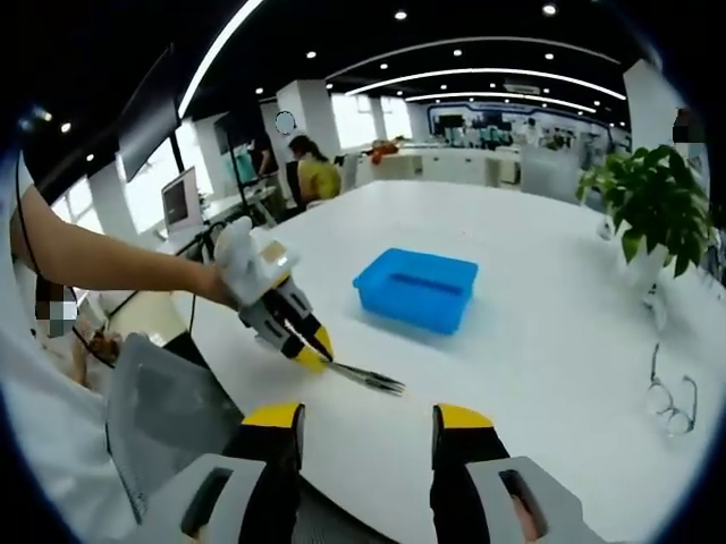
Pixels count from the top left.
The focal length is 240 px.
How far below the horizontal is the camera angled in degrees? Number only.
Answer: 31
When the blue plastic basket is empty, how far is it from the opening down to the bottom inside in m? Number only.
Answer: 0.046
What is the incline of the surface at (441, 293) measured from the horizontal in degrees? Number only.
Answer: 4
